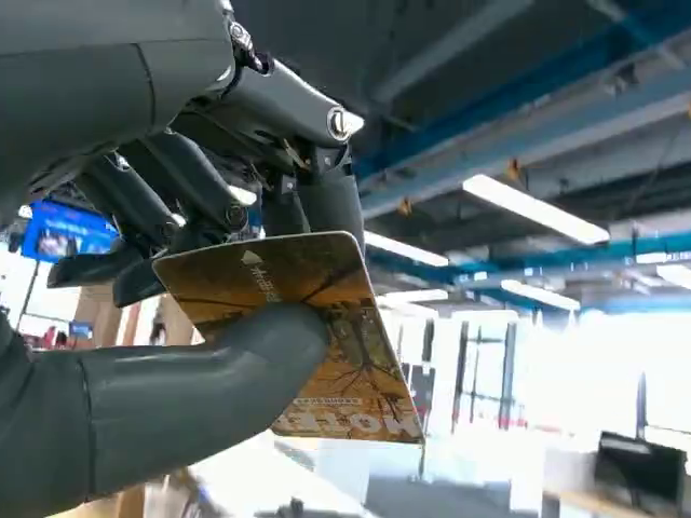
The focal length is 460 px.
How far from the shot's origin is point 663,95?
203.2cm

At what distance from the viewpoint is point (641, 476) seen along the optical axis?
232.3 cm

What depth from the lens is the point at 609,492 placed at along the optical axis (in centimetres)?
246.7

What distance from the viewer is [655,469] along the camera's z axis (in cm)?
226.0

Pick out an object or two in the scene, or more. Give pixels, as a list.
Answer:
- card (350, 351)
